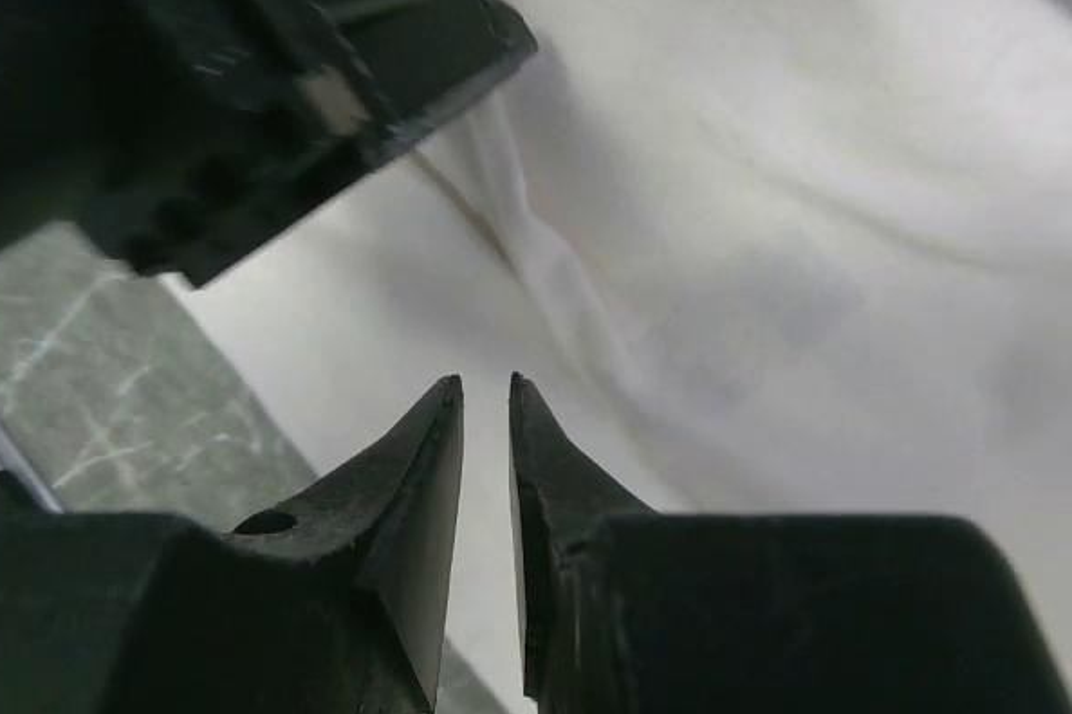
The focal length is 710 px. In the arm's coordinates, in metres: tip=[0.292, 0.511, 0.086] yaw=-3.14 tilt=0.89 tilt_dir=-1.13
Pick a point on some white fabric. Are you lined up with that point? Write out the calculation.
White fabric: at (769, 181)
Going straight down, the gripper lands at: (594, 355)
Gap right in the image ≈ 0.046 m
Gap up in the image ≈ 0.047 m
Image right, in the arm's axes = (cos(yaw), sin(yaw)) = (cos(-3.14), sin(-3.14)) = (-1.000, -0.002)
Image up, in the arm's axes = (-sin(yaw), cos(yaw)) = (0.002, -1.000)
Move = gap right × image right + gap up × image up = 0.046 × (-1.000, -0.002) + 0.047 × (0.002, -1.000) = (-0.046, -0.047) m
New position = tip + move = (0.292, 0.511) + (-0.046, -0.047) = (0.246, 0.464) m
Length of the move = √((-0.046)² + (-0.047)²) = 0.066 m
Lined up (within 0.02 m)? 0.066 ≥ 0.02, so no
